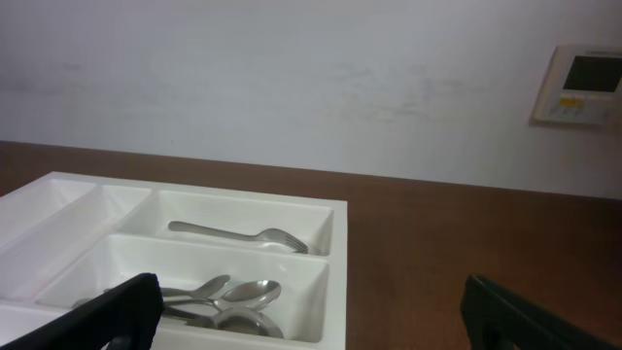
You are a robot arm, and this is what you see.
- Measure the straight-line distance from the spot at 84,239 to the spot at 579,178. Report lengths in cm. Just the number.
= 82.7
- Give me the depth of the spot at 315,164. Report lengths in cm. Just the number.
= 64.1
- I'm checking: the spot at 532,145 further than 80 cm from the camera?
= no
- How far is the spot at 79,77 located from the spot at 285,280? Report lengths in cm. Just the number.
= 59.7
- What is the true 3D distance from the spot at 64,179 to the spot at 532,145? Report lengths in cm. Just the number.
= 77.2
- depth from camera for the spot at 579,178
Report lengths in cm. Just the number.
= 58.9
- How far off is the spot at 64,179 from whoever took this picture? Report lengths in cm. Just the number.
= 44.7
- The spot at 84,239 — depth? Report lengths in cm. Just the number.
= 40.5
